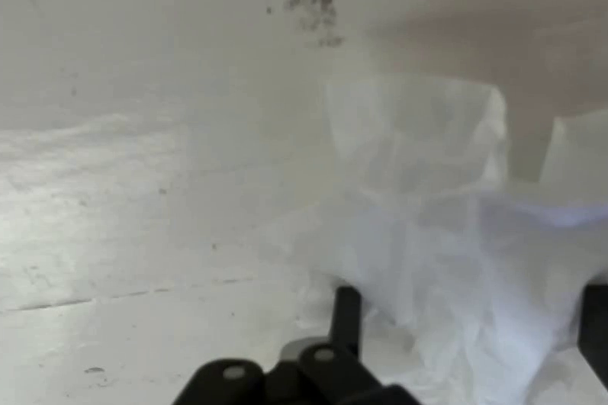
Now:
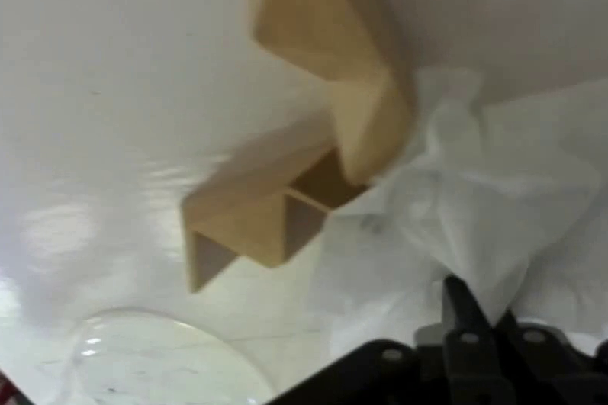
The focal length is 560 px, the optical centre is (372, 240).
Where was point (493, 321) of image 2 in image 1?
on the gripper
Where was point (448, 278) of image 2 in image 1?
moved
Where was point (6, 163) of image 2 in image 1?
out of view
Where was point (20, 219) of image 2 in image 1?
out of view
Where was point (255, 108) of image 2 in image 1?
out of view
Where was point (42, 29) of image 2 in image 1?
out of view
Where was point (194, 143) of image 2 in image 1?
out of view
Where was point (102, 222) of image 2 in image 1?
out of view
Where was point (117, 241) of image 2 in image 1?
out of view
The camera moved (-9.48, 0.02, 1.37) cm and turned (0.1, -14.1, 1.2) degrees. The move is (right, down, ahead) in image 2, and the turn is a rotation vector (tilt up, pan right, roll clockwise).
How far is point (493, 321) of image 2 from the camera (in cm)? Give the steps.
Match in image 1: it moves with the camera, so can't triangulate
Depth by eye ≈ 14.0 cm
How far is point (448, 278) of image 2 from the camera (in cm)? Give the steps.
Match in image 1: it moved, so can't triangulate
Depth by eye ≈ 16.5 cm
